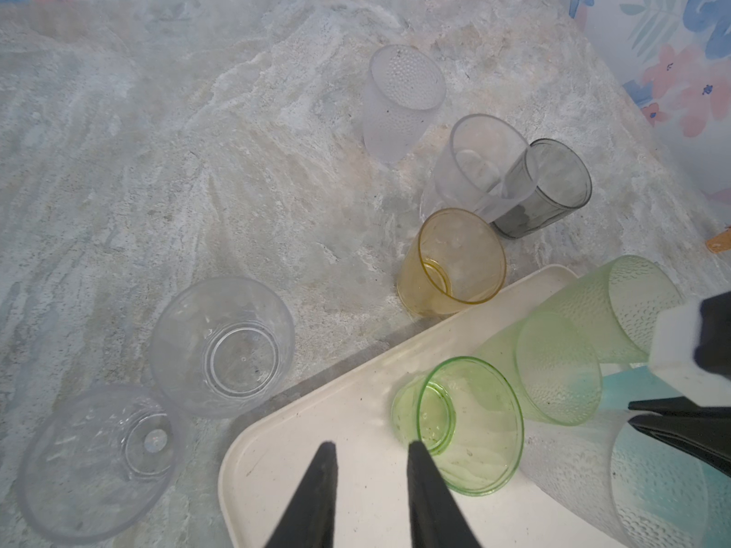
point [648, 424] camera depth: 186 mm.
range to point [322, 92]: 358 mm.
depth separation point [506, 378] to point [114, 69]: 101 mm.
estimated depth of point [124, 177]: 273 mm.
point [106, 425] depth: 207 mm.
point [179, 290] z distance from camera: 252 mm.
